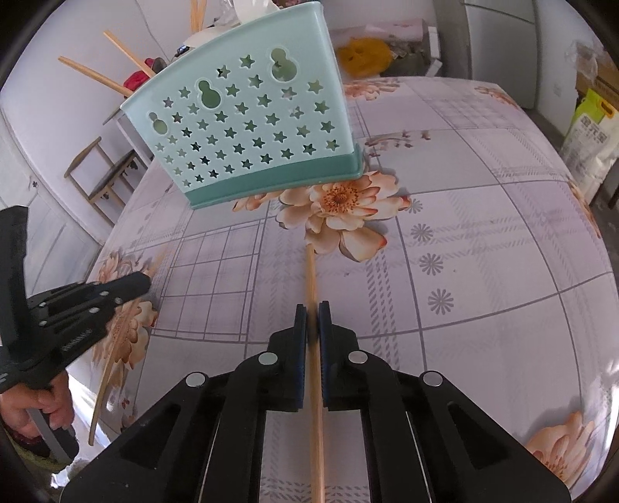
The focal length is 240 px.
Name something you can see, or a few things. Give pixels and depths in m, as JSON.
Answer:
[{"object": "holder", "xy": [247, 128], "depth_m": 0.163}]

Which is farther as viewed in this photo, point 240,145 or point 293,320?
point 240,145

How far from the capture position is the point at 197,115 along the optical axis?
15.0 centimetres

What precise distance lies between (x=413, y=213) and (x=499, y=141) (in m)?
0.165

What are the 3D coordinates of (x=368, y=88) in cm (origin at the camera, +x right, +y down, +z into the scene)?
(9.0, -28.1, 32.5)

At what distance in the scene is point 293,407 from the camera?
0.065 m

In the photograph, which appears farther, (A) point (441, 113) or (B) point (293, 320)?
(A) point (441, 113)

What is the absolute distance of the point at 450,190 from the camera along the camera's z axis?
0.162 m

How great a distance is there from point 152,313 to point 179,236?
0.088 m

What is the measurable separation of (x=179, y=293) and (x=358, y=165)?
7.35 inches

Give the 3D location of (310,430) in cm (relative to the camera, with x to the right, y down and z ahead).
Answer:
(-0.3, 9.1, 9.9)

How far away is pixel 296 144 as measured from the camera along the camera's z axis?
175 millimetres

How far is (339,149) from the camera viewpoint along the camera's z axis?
6.91 inches

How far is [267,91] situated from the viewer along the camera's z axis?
13.6 centimetres

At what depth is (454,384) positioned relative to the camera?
0.302ft

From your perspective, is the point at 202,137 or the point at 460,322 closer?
the point at 460,322

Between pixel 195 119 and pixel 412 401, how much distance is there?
224 mm

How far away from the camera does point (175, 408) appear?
0.173 feet
